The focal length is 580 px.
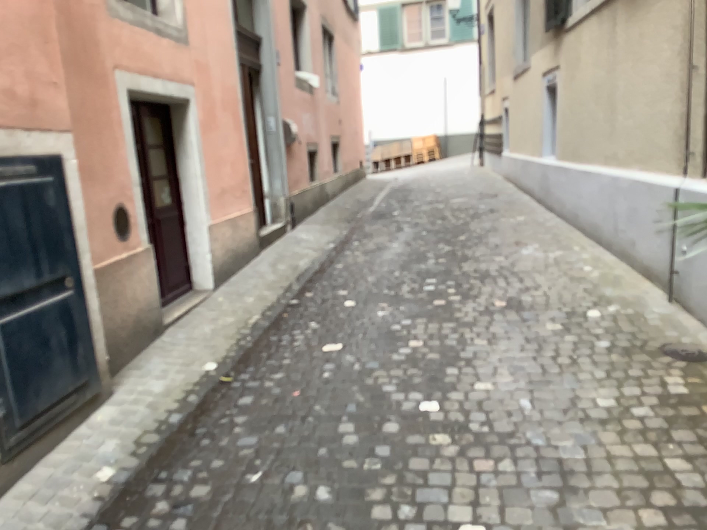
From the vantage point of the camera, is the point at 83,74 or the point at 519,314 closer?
the point at 83,74

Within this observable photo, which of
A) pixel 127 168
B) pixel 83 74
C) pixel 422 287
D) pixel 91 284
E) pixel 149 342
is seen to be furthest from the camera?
pixel 422 287

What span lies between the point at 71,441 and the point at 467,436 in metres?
1.88

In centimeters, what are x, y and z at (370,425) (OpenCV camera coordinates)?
(11, 78, 283)

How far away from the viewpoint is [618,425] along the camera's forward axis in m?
2.64

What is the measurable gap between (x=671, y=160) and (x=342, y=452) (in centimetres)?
309

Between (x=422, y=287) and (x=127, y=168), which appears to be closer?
(x=127, y=168)

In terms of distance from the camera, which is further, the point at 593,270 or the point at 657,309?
the point at 593,270

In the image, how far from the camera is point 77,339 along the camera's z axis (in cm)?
297

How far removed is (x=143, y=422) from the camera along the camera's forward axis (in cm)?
302

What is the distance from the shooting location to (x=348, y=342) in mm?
3891

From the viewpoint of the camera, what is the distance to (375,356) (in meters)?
3.63

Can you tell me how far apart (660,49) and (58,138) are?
4018mm

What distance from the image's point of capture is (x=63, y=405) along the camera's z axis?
2867 mm

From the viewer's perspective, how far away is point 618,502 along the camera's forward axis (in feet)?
7.02

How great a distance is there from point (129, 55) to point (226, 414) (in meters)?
2.48

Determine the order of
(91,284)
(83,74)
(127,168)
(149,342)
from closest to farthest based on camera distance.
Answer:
(91,284)
(83,74)
(127,168)
(149,342)

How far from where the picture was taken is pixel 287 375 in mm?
3475

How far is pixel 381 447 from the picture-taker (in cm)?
264

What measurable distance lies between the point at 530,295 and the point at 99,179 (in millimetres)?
3119

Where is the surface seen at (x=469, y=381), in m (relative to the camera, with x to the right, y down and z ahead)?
(0.67, 0.63, 3.19)

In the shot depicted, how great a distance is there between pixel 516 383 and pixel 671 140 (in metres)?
2.19

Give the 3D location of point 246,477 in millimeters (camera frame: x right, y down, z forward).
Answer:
(-438, 914, 2510)
